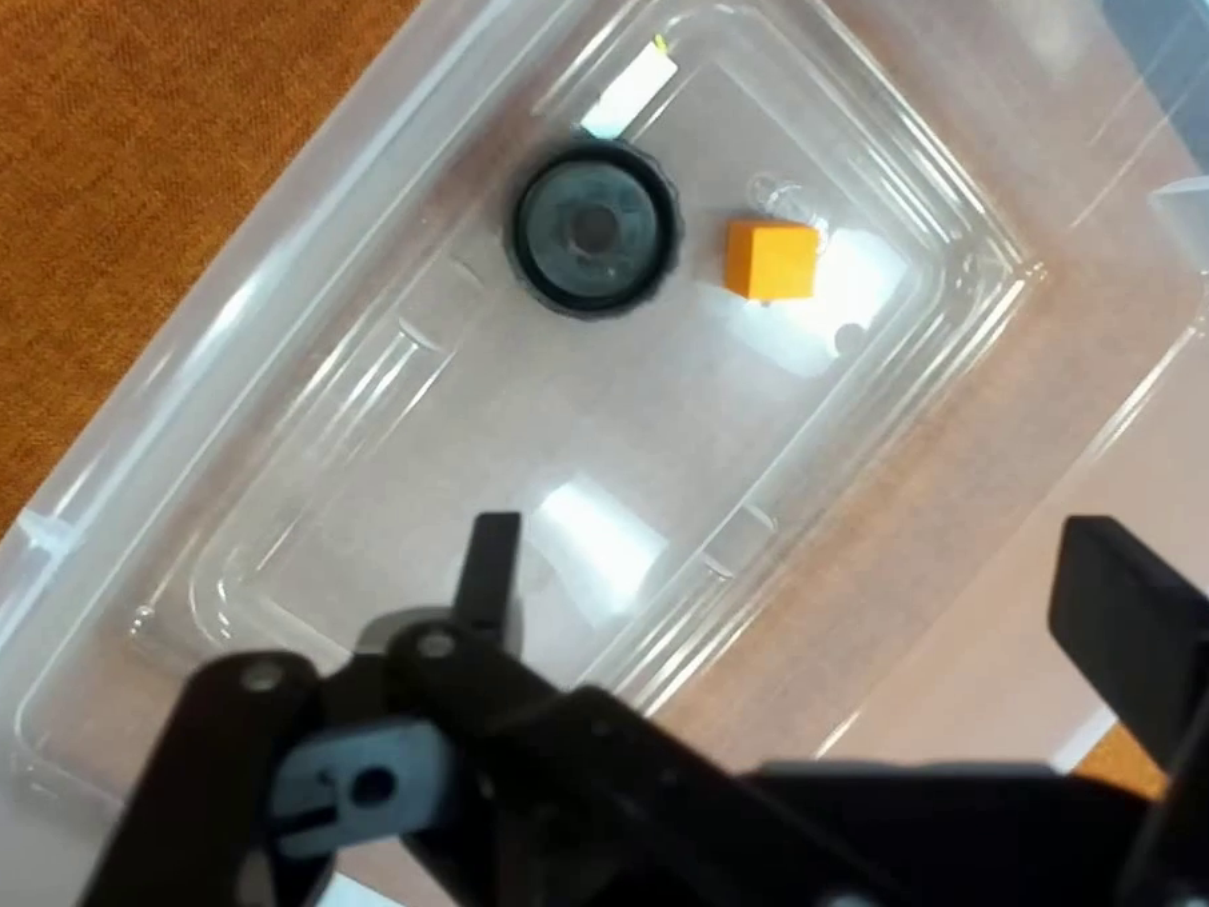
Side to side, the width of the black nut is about 58 mm.
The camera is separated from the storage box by 368 mm.
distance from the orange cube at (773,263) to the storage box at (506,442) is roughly 118 mm
